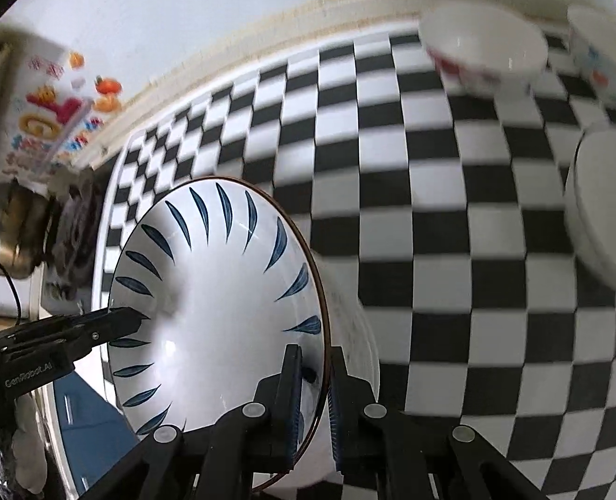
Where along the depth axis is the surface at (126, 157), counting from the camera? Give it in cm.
approximately 44.7 centimetres
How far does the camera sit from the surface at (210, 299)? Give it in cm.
approximately 16.7 centimetres
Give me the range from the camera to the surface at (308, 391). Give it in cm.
approximately 12.0 centimetres
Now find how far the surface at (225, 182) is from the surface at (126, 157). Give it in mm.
approximately 451 millimetres
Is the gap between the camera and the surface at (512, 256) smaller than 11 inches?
yes
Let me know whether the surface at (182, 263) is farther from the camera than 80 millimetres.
yes
